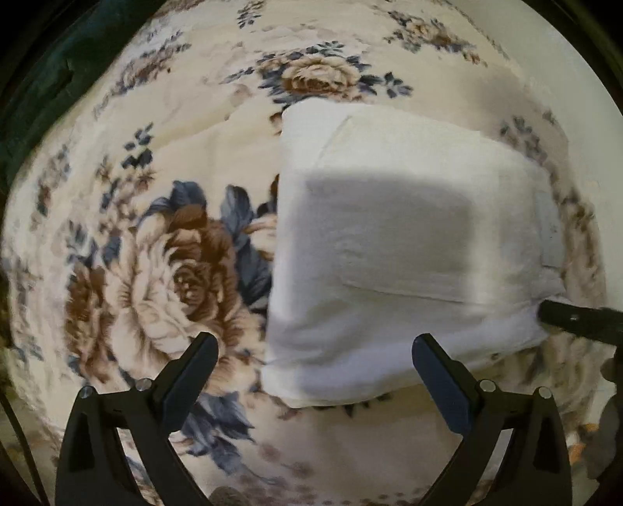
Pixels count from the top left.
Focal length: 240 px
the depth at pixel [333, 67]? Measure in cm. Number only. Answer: 22.0
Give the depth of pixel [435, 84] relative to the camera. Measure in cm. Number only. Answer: 21.6
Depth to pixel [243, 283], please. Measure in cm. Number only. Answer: 18.9
